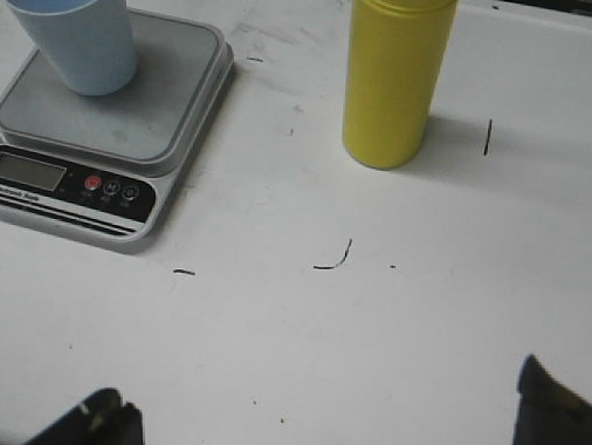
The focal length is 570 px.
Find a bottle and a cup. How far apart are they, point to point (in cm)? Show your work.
Bottle: pixel (399, 35), depth ~ 33.3 cm
Cup: pixel (84, 35), depth ~ 37.3 cm
Gap across the image ~ 19.7 cm
Depth gap = 37.3 - 33.3 = 4.0 cm
Distance = sqrt(gap across the image**2 + depth gap**2) = sqrt(19.7**2 + 4.0**2) = 20.1 cm
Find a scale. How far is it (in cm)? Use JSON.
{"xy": [71, 164], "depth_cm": 42.2}
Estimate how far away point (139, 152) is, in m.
0.411
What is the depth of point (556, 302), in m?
0.398
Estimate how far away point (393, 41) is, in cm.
33.7
